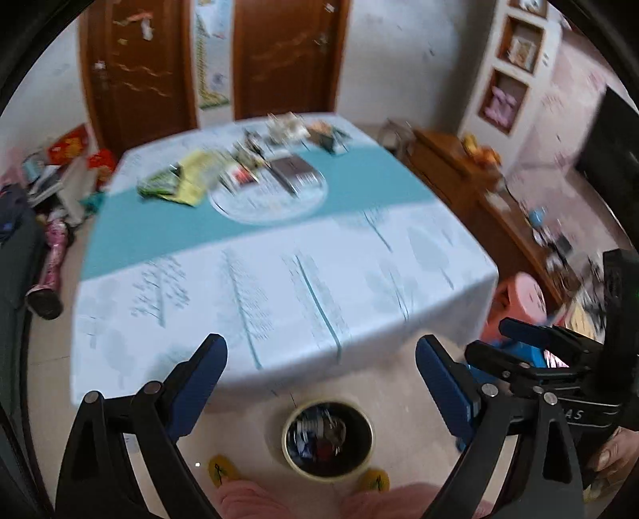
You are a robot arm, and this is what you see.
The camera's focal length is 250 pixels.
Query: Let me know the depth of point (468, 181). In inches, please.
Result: 39.9 in
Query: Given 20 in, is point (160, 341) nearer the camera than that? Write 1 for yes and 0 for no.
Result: 1
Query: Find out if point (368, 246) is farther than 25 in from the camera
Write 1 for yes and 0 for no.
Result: 0
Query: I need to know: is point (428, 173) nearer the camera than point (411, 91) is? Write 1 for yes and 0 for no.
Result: 1
